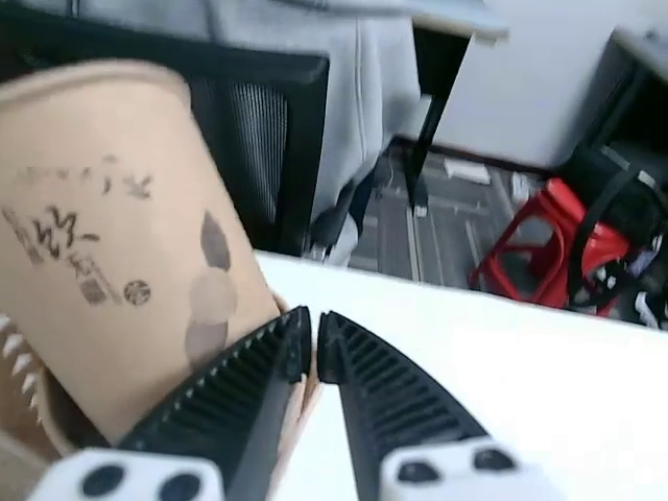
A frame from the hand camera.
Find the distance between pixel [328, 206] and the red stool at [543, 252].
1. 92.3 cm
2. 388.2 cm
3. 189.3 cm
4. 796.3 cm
1
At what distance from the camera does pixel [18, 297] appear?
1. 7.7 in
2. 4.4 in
2
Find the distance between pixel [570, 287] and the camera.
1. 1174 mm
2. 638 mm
1
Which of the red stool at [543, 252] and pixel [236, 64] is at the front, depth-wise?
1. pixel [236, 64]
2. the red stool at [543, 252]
1
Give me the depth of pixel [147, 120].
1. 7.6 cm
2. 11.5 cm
2
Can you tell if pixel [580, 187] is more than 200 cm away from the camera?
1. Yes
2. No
2
